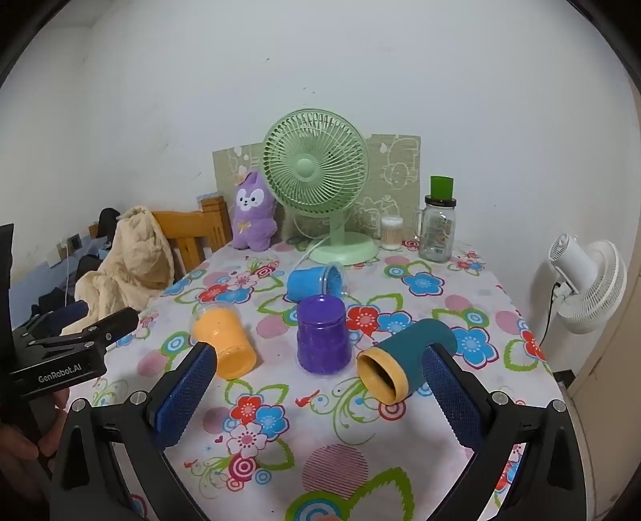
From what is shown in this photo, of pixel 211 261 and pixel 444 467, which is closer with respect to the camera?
pixel 444 467

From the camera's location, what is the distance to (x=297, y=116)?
15.52 inches

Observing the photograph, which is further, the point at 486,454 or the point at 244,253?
the point at 244,253

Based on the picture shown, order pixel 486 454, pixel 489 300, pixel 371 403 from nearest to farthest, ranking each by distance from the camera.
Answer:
pixel 486 454 → pixel 371 403 → pixel 489 300

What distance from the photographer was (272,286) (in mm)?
478

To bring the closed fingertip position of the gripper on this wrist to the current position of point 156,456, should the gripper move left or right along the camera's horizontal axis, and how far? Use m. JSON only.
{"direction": "left", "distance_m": 0.045}

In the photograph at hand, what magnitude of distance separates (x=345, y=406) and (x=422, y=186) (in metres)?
0.56

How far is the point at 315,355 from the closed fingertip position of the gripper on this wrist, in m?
0.14

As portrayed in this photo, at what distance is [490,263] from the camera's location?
0.61 m

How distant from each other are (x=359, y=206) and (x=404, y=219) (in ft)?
0.43

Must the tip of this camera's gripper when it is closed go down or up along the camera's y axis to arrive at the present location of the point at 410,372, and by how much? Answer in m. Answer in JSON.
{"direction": "down", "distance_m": 0.057}

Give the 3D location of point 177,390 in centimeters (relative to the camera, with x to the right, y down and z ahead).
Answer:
(-5.1, 4.2, 7.2)

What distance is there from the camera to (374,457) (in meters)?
0.18

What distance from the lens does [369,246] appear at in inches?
22.49

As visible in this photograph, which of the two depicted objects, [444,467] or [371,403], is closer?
[444,467]

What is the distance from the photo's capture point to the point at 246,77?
521mm

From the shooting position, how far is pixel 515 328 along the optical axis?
29.5 centimetres

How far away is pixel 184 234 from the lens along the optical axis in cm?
76.7

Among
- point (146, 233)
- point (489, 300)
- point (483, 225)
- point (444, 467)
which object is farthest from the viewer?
point (146, 233)

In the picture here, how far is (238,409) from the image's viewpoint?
0.24 m

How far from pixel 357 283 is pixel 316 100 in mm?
483

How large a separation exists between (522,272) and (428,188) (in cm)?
42.7

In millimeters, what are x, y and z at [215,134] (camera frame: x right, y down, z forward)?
(-316, -429, 624)

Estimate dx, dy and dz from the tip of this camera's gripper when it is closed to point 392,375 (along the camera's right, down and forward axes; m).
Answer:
(0.067, 0.057, 0.078)

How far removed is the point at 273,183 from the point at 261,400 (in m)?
0.40

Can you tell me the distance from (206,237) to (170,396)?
82.2 cm

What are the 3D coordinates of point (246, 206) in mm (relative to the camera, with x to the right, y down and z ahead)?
(-190, -181, 618)
